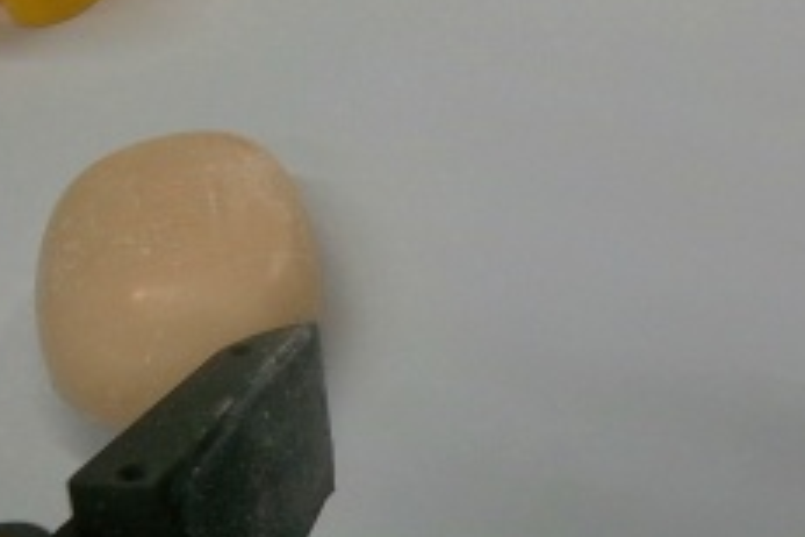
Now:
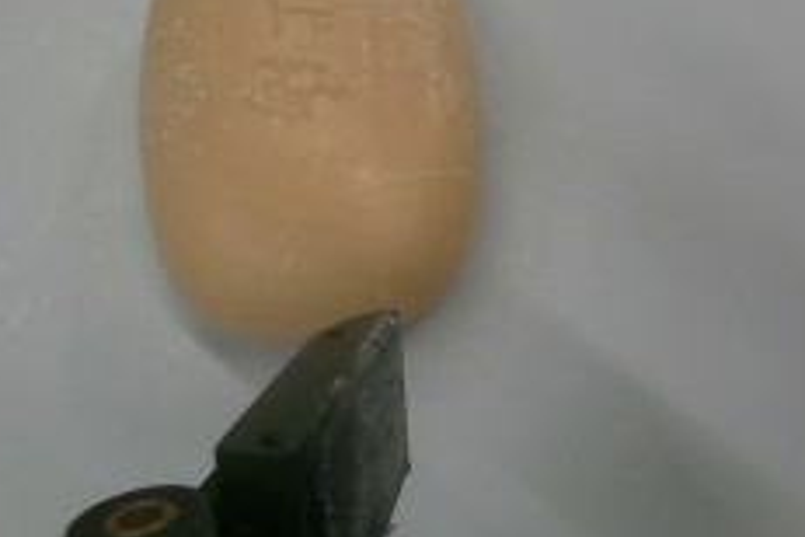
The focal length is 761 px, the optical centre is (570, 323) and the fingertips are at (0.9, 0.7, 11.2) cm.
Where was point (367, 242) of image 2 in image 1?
[223, 308]
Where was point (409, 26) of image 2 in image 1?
[244, 180]
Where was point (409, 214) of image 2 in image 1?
[261, 280]
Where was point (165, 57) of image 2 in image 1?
[55, 243]
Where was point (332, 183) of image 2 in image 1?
[193, 273]
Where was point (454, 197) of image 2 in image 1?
[299, 271]
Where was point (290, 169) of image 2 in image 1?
[157, 272]
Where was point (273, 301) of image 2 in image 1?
[150, 370]
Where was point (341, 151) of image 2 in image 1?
[198, 254]
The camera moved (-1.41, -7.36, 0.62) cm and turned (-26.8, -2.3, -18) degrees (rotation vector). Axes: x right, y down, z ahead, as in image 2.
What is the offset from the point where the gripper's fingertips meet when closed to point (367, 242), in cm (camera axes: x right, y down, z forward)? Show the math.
Match in image 1: (223, 308)
Lens distortion: small
Corrected for the turn = (223, 308) rotated by (26.8, 2.3, 18) degrees = (291, -197)
Shift in y = -197 - 242 = -439 px
Pixels from centre = -197 - 323 = -520 px
Depth = (focal length × move down - pixels from centre × move ahead) / shift = (761 × (-7.36) - (-520) × 0.62) / (-439) = (-5600.96 - (-322.4)) / (-439) = -5278.56 / (-439) = 12.0 cm
Right of the camera = (x - centre x) × depth / focal length = (367 - 570) × 12.0 / 761 = -3.2 cm
Down from the camera = (y - centre y) × depth / focal length = (242 - 323) × 12.0 / 761 = -1.3 cm
From the fingertips = (right, down, depth) - fingertips = (-3.2, -1.3, 12.0) - (0.9, 0.7, 11.2) = (-4.1, -2.0, 0.8) cm
If I closed now, would that point be between the fingertips? maybe
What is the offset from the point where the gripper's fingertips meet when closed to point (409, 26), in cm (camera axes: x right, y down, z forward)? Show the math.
Match in image 1: (244, 180)
Lens distortion: small
Corrected for the turn = (244, 180) rotated by (26.8, 2.3, 18) degrees = (336, -374)
Shift in y = -374 - 26 = -400 px
Pixels from centre = -374 - 323 = -697 px
Depth = (focal length × move down - pixels from centre × move ahead) / shift = (761 × (-7.36) - (-697) × 0.62) / (-400) = (-5600.96 - (-432.14)) / (-400) = -5168.82 / (-400) = 12.9 cm
Right of the camera = (x - centre x) × depth / focal length = (409 - 570) × 12.9 / 761 = -2.7 cm
Down from the camera = (y - centre y) × depth / focal length = (26 - 323) × 12.9 / 761 = -5.0 cm
From the fingertips = (right, down, depth) - fingertips = (-2.7, -5.0, 12.9) - (0.9, 0.7, 11.2) = (-3.6, -5.7, 1.7) cm
If I closed now, would that point be between the fingertips? no
